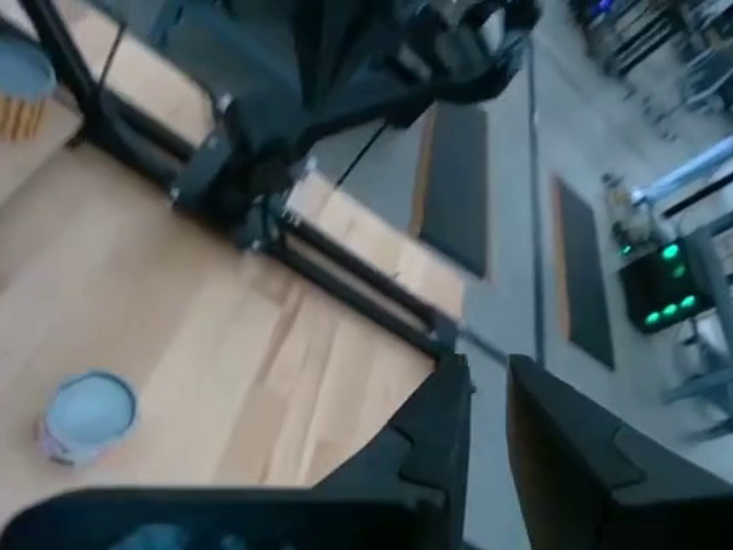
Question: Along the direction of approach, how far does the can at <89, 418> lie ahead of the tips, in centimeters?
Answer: 26

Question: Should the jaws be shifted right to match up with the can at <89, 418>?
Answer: No.

